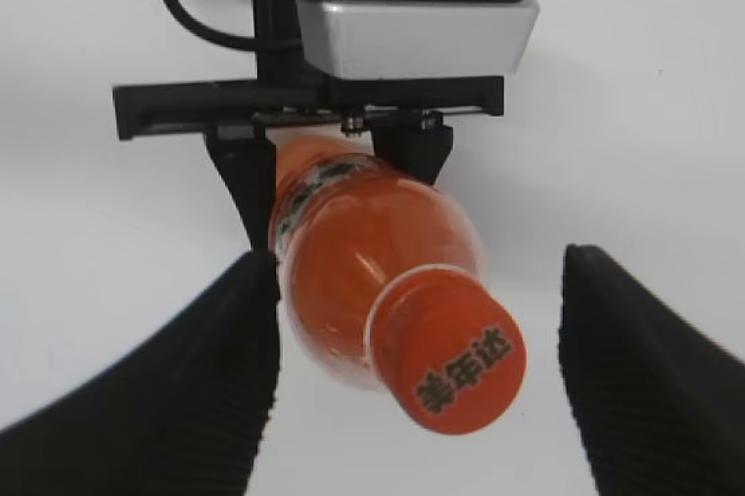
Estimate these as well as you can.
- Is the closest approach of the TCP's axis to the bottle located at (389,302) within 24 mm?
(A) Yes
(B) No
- A
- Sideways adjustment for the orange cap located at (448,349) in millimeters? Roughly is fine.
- Right by 5 mm
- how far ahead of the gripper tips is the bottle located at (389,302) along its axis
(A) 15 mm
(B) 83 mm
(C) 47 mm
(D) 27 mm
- A
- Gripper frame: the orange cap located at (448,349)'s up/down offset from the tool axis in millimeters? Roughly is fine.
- Down by 15 mm
